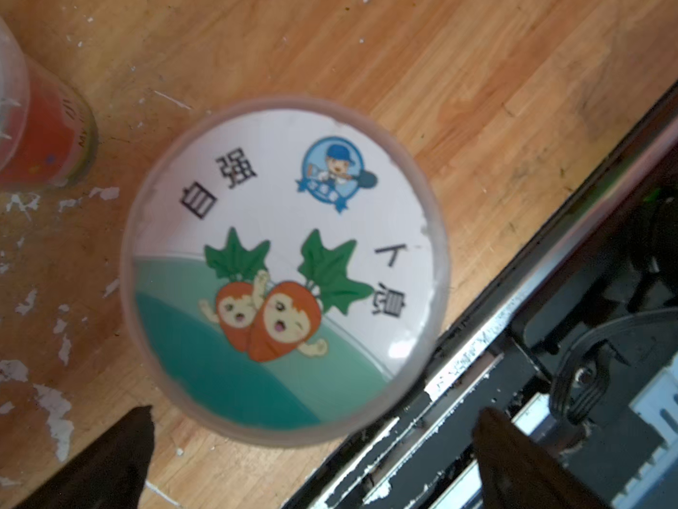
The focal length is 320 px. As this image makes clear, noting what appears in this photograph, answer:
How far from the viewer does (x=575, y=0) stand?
178 millimetres

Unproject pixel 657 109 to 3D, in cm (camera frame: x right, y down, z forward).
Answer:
(17.3, -7.4, 18.9)

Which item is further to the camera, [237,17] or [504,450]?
[237,17]

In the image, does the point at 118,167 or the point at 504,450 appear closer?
the point at 504,450

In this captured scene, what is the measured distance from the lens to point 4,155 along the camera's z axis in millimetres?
96

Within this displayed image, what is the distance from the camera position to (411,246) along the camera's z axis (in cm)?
8.3

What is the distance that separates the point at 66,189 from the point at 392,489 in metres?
0.224

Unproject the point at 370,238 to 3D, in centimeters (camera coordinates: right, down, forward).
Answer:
(0.8, -0.4, 8.1)

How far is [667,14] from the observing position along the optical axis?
0.609 feet

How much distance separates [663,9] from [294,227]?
24.5 cm

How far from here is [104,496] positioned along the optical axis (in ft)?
0.250

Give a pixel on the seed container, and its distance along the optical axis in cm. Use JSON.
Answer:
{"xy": [285, 271], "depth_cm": 7.9}

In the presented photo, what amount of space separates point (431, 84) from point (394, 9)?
41 mm

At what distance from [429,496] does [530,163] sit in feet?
0.578

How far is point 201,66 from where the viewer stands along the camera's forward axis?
0.504 ft

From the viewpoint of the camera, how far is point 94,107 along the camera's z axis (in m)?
0.148

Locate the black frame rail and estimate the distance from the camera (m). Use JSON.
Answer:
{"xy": [567, 269], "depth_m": 0.185}

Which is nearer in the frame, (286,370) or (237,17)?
(286,370)

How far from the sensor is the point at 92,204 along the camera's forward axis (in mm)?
150
